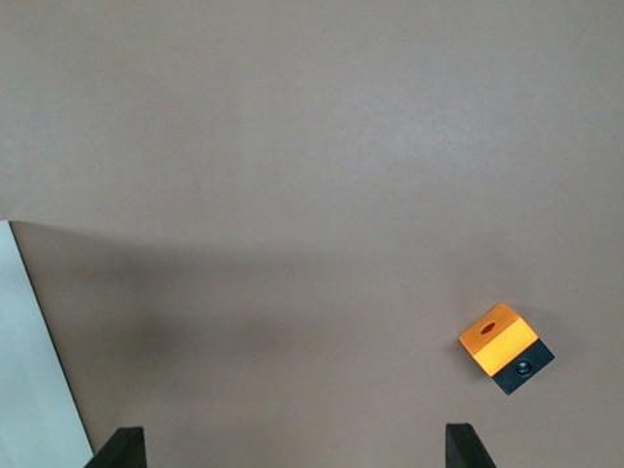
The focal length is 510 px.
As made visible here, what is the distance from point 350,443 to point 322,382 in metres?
0.09

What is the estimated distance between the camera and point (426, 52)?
2.021 ft

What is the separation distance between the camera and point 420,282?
0.65 metres

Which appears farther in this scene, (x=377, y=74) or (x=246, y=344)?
(x=246, y=344)

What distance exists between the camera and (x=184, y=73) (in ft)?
2.08

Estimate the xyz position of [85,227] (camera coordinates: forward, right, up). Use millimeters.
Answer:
(662, -290, 8)

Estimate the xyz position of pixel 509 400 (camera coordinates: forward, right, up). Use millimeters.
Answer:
(660, 263, -221)

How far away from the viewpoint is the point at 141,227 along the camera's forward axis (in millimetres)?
658

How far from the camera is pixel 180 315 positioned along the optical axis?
2.196 ft

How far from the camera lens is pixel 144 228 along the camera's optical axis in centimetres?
65.8

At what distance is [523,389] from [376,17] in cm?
50.8

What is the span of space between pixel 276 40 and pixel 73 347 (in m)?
0.48

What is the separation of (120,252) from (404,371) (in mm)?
399

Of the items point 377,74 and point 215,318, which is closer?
point 377,74

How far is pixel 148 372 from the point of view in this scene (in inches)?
26.78

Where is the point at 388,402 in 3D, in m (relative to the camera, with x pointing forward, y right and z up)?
(0.669, 0.102, -0.225)

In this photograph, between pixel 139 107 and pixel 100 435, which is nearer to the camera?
pixel 139 107

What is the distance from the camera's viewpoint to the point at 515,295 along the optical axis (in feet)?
2.11

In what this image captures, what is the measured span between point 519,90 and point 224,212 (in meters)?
0.39

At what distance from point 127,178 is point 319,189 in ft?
0.80

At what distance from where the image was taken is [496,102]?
0.62m
